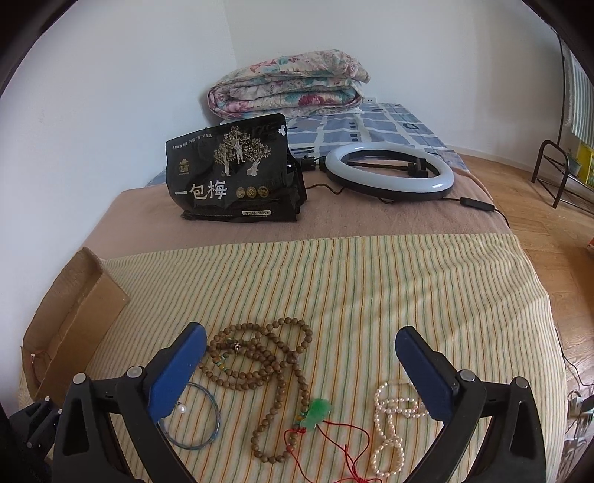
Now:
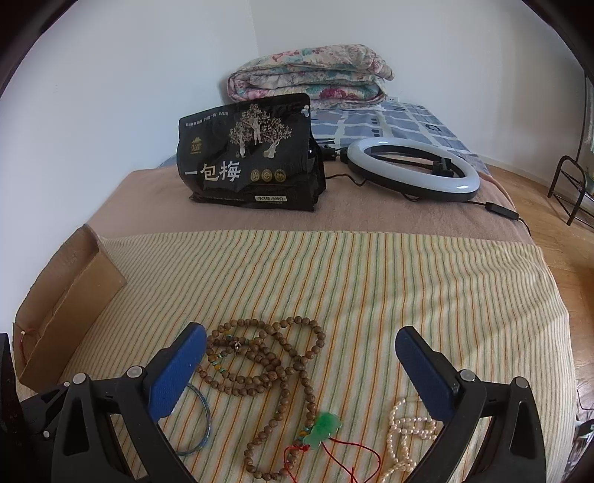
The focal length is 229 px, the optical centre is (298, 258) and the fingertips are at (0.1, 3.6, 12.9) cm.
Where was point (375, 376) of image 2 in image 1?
[359, 364]
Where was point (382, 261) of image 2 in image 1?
[361, 262]
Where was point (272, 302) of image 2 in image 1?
[264, 307]
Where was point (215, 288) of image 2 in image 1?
[213, 298]
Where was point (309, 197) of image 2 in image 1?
[291, 209]
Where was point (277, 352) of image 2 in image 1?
[272, 349]
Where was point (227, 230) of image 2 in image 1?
[218, 245]
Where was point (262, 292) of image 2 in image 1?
[255, 298]
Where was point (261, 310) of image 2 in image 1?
[255, 314]
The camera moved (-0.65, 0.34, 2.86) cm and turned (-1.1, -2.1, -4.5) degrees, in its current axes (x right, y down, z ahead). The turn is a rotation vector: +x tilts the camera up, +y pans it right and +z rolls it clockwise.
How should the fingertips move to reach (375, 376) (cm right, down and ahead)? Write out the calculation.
Match in image 1: (359, 364)
Lens distortion: too large to triangulate
Depth: about 14.8 cm
Right of the camera: about 5.8 cm
Down from the camera: about 8.9 cm
Offset = (right, down, depth) - fingertips = (5.8, 8.9, 14.8) - (0.1, 3.6, 12.9) = (5.7, 5.3, 1.9) cm
Is that point where the fingertips would close? no
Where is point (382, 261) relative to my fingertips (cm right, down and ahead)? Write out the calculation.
Match in image 1: (361, 262)
Lens distortion: too large to triangulate
Depth: about 22.2 cm
Right of the camera: about 8.6 cm
Down from the camera: about 0.3 cm
Offset = (right, down, depth) - fingertips = (8.6, 0.3, 22.2) - (0.1, 3.6, 12.9) = (8.5, -3.3, 9.3) cm
Is that point where the fingertips would close? no
